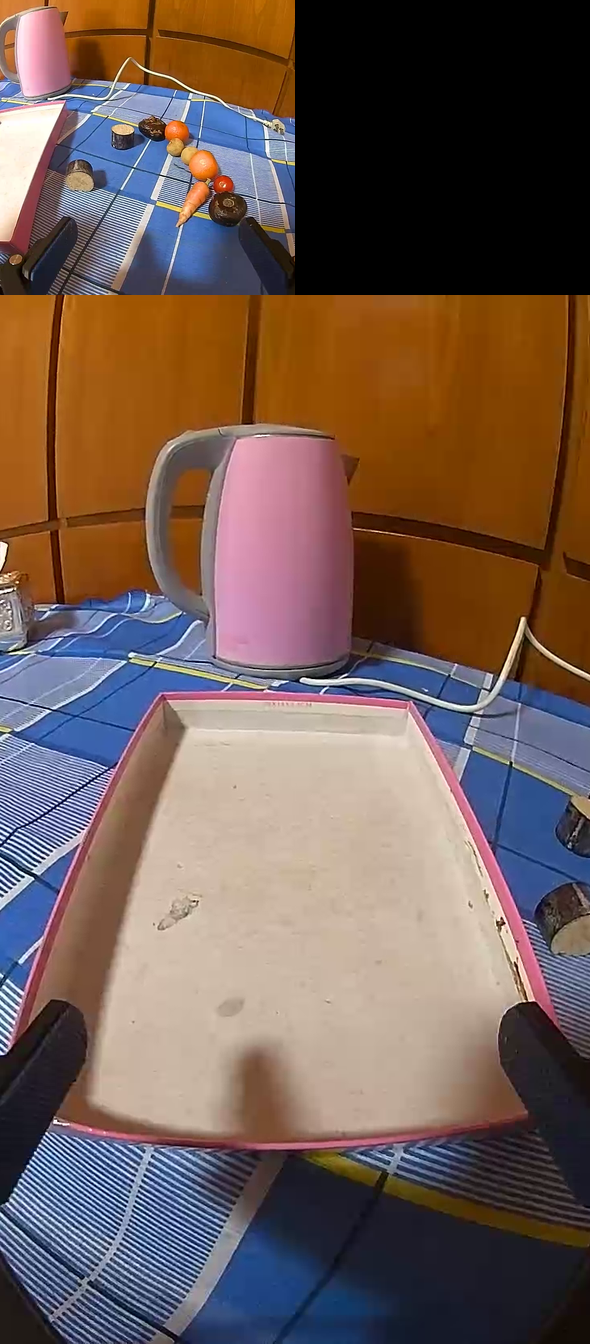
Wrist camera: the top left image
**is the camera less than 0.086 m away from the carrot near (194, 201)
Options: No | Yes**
No

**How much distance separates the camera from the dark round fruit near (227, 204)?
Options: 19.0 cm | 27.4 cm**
19.0 cm

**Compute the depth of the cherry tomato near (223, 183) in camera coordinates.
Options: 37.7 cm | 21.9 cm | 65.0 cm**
21.9 cm

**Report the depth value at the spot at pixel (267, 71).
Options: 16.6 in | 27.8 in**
16.6 in

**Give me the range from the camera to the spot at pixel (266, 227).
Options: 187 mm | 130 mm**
187 mm

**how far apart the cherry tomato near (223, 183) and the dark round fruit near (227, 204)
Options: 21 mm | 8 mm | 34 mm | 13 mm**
34 mm

